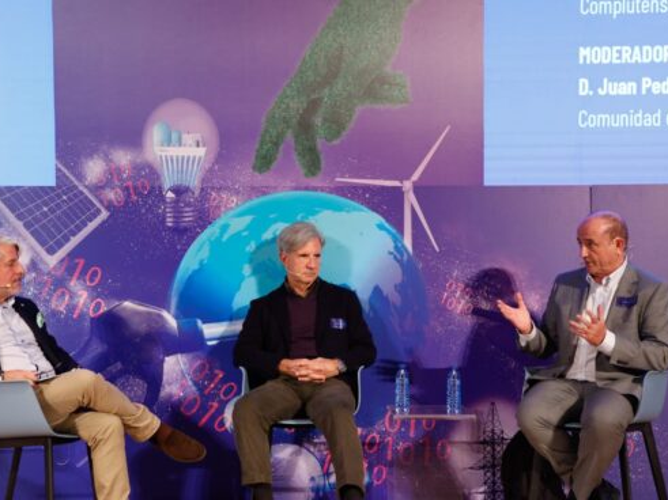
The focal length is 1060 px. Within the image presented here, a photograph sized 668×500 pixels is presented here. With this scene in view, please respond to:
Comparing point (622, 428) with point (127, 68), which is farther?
point (127, 68)

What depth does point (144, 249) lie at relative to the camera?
540 centimetres

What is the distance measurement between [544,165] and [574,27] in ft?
2.35

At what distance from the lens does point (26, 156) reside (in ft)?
17.6

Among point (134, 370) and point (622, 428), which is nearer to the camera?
point (622, 428)

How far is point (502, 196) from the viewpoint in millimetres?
5438

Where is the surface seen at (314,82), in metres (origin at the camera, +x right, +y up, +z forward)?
(-0.10, 0.86, 5.42)

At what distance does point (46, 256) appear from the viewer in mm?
5366

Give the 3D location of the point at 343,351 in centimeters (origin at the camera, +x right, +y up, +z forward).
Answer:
(4, -47, 492)

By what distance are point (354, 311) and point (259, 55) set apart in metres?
1.44

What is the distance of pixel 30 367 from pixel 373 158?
1.99 meters

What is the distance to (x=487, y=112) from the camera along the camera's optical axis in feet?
17.9

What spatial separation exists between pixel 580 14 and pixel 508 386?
1.95 m

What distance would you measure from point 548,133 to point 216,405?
86.8 inches

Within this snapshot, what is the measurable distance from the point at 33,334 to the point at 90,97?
4.34 feet

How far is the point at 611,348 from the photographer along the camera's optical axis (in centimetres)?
452

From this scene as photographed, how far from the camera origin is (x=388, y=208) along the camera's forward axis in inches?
214

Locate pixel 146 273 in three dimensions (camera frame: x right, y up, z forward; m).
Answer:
(-0.96, -0.12, 5.40)

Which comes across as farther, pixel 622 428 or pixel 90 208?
pixel 90 208

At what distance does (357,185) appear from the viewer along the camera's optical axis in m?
5.43

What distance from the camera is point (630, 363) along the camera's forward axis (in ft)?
14.9
